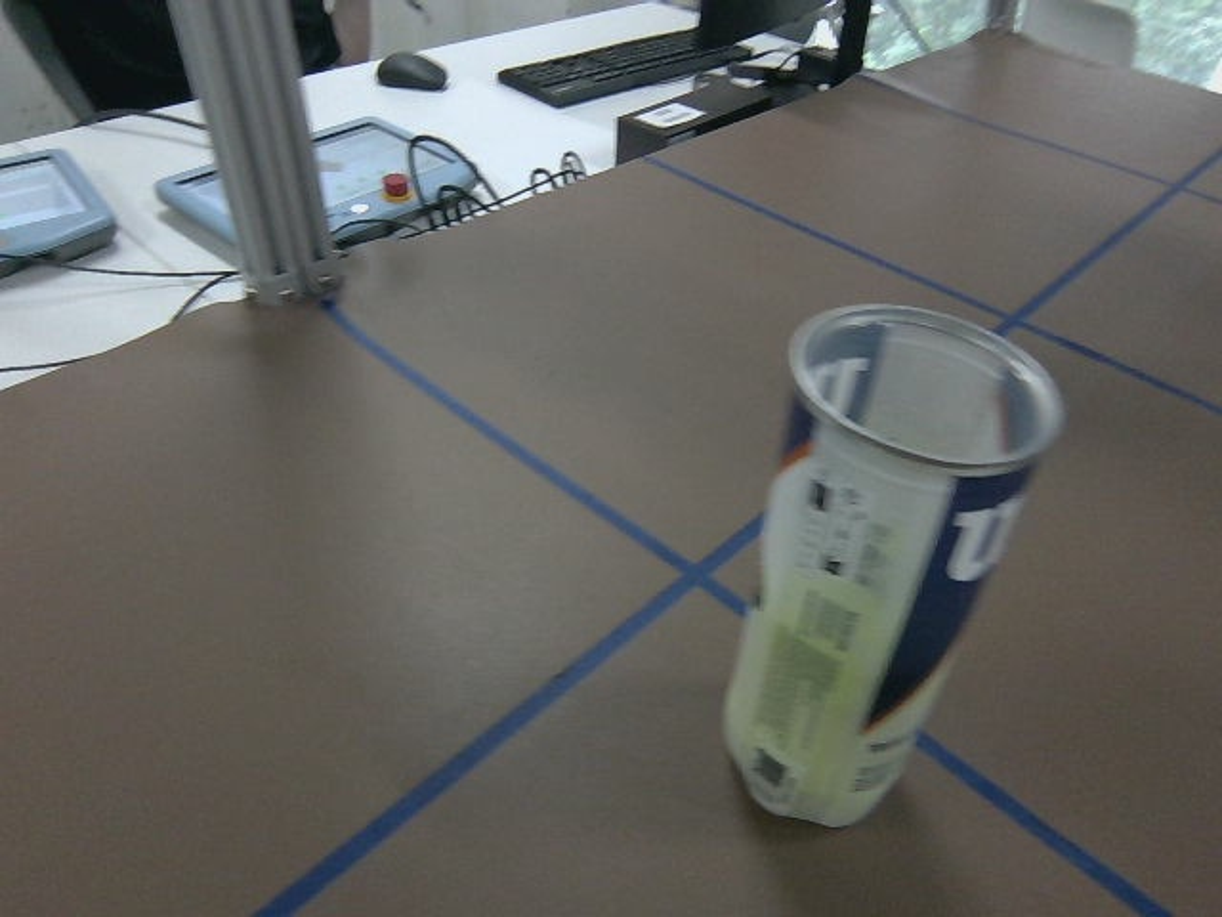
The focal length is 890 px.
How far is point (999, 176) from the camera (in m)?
1.023
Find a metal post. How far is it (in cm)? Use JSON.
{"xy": [235, 42], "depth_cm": 56.3}
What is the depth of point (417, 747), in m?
0.386
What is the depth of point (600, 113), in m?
1.283
